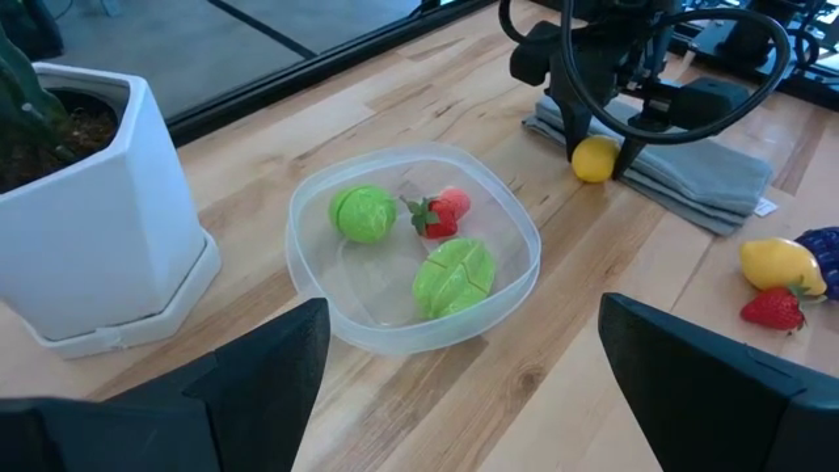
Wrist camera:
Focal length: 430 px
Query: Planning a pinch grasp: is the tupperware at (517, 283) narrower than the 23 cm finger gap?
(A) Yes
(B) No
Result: (A) Yes
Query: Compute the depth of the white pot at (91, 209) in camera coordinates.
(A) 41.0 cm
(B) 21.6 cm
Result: (B) 21.6 cm
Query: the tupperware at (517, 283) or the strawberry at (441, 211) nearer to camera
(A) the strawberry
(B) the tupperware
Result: (B) the tupperware
